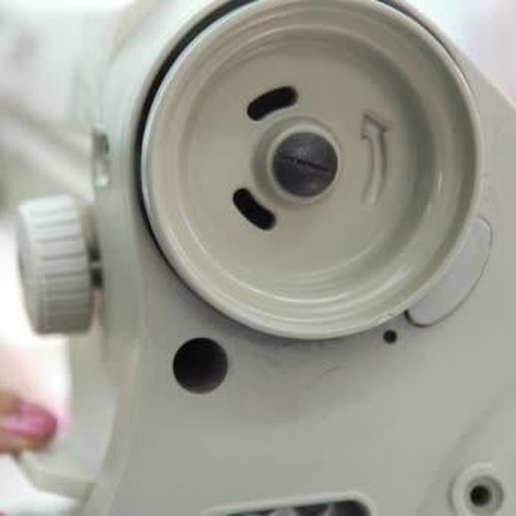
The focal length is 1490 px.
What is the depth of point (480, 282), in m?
0.440
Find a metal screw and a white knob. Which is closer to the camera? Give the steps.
Metal screw: at (305, 165), depth ~ 41.2 cm
White knob: at (55, 266), depth ~ 45.8 cm
Compare the depths: 41.2 < 45.8
Closer to the camera: metal screw
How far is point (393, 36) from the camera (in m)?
0.409
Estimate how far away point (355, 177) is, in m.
0.423
